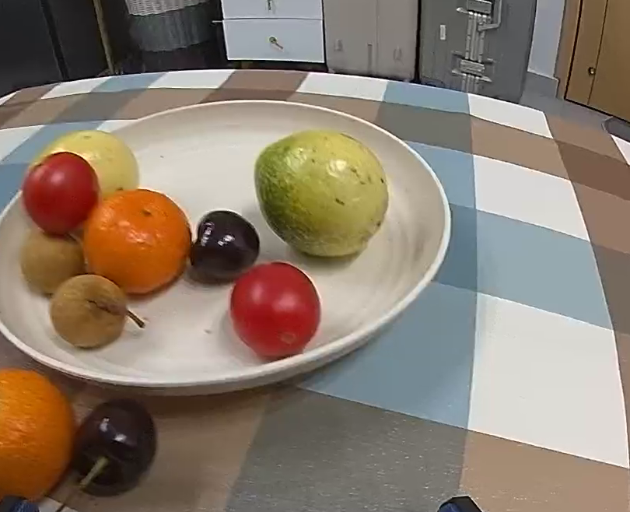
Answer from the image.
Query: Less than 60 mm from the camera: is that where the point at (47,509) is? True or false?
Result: False
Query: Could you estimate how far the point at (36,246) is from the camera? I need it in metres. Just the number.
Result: 0.187
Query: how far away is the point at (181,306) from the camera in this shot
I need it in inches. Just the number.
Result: 7.8
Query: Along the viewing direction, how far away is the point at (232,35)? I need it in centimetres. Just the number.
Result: 178.5
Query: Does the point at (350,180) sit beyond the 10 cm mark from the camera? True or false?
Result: True
